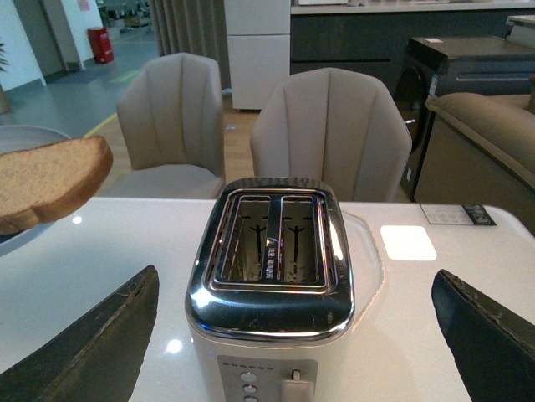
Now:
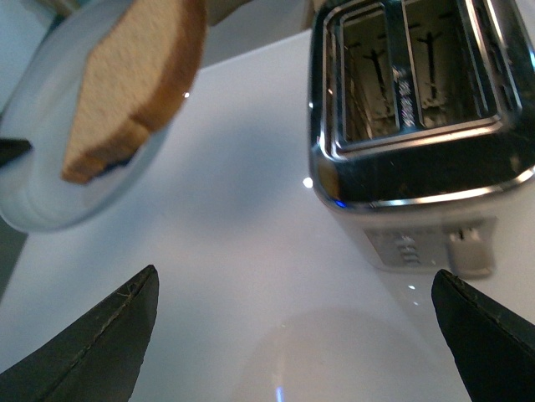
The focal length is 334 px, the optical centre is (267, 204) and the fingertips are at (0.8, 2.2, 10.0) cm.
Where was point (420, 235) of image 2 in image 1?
[261, 371]
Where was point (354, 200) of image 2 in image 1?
[216, 325]
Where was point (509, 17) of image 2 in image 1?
[339, 228]
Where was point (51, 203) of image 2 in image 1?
out of view
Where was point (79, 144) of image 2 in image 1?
out of view
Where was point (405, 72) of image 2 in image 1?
[274, 241]
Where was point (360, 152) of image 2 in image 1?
[230, 288]
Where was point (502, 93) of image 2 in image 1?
[329, 272]
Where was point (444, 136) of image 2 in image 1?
[289, 289]
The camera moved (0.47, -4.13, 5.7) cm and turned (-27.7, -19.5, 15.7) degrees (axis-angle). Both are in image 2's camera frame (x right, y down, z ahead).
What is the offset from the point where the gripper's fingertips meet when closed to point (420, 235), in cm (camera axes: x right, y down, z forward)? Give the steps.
Same point in image 1: (261, 371)
Lens distortion: small
Without the rotation = (261, 371) rotated by (27.7, 19.5, -15.7) degrees = (397, 183)
Disparity in y = 183 - 235 = -52 px
Pixels from centre = 183 - 204 = -21 px
Depth = (focal length * move down - pixels from centre * move ahead) / disparity = (334 * (-4.13) - (-21) * 5.7) / (-52) = (-1379.42 - (-119.7)) / (-52) = -1259.72 / (-52) = 24.2 cm
Right of the camera = (x - centre x) * depth / focal length = (420 - 267) * 24.2 / 334 = 11.1 cm
Down from the camera = (y - centre y) * depth / focal length = (235 - 204) * 24.2 / 334 = 2.2 cm
Offset = (right, down, depth) - fingertips = (11.1, 2.2, 24.2) - (0.8, 2.2, 10.0) = (10.3, 0.0, 14.2) cm
Would closing now pinch that exact spot? no
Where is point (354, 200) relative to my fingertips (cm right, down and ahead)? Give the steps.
Same point in image 1: (216, 325)
Lens distortion: small
Without the rotation = (216, 325) rotated by (27.7, 19.5, -15.7) degrees = (343, 152)
Disparity in y = 152 - 200 = -48 px
Pixels from centre = 152 - 204 = -52 px
Depth = (focal length * move down - pixels from centre * move ahead) / disparity = (334 * (-4.13) - (-52) * 5.7) / (-48) = (-1379.42 - (-296.4)) / (-48) = -1083.02 / (-48) = 22.6 cm
Right of the camera = (x - centre x) * depth / focal length = (354 - 267) * 22.6 / 334 = 5.9 cm
Down from the camera = (y - centre y) * depth / focal length = (200 - 204) * 22.6 / 334 = -0.3 cm
Offset = (right, down, depth) - fingertips = (5.9, -0.3, 22.6) - (0.8, 2.2, 10.0) = (5.1, -2.5, 12.6) cm
Would closing now pinch that exact spot? no
